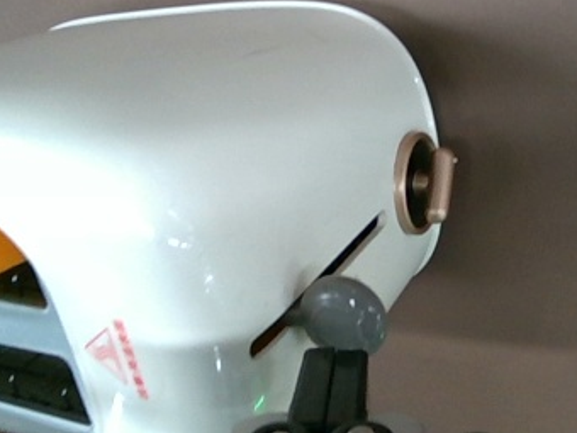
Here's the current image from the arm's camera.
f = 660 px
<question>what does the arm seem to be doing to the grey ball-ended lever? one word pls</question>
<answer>Pressing</answer>
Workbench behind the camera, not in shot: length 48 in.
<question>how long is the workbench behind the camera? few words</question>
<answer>48 in long</answer>
<question>Camera-to-pixel (219,348) range? I need it in centimeters.</question>
<answer>16.5</answer>
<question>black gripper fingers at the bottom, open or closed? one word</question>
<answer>Closed</answer>
<question>does the camera sit more than 35 centimetres from pixel (545,85)
(yes/no)</question>
<answer>No</answer>
<question>Pixel (384,140) is further than pixel (131,75) by how much? I need it in centimeters.</question>
<answer>3.1</answer>
<question>Am I right that the grey toaster button at (340,314) is closer to the camera than the bronze dial at (423,180), or not? (yes/no)</question>
<answer>Yes</answer>
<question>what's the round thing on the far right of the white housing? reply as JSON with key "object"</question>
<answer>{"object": "bronze dial"}</answer>
